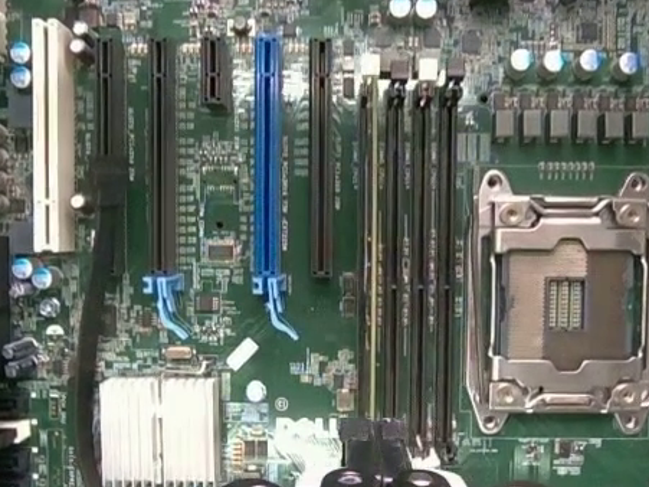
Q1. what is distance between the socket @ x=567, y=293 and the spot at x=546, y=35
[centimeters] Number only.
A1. 10.1

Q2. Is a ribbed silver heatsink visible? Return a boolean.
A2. true

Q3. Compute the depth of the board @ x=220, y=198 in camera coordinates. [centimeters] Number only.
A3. 22.4

